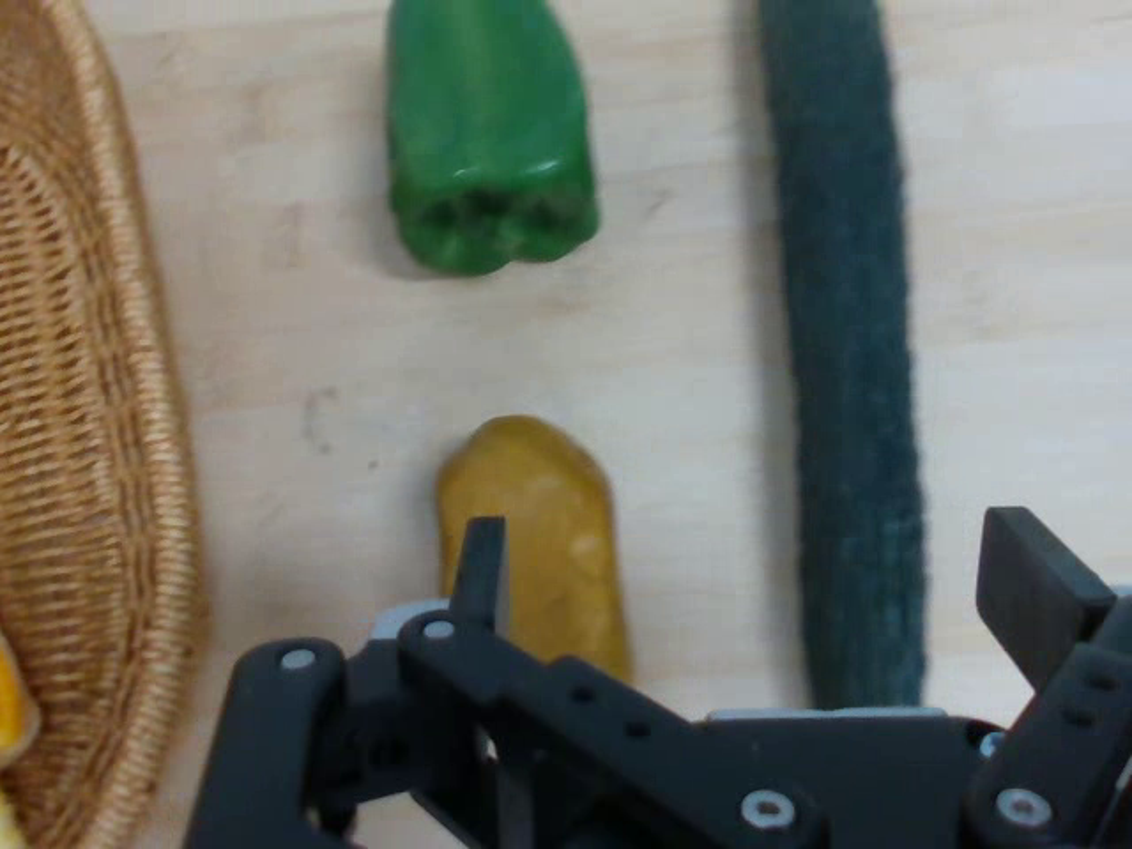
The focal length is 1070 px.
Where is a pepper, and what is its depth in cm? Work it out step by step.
Pixel: (489, 130)
Edge pixels: (389, 140), (590, 130)
Apparent size = sqrt((590 - 389)^2 + (140 - 130)^2) = 201 px
Real size: about 5.7 cm
Depth = focal length * real size / apparent size = 1070 * 5.7 / 201 = 30.3 cm
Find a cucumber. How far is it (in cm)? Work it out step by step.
Pixel: (849, 338)
Edge pixels: (792, 356), (910, 347)
Apparent size = sqrt((910 - 792)^2 + (356 - 347)^2) = 118 px
Real size: about 3.3 cm
Depth = focal length * real size / apparent size = 1070 * 3.3 / 118 = 29.9 cm
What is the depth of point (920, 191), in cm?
34.7
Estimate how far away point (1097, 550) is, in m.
0.313
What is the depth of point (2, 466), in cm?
33.4
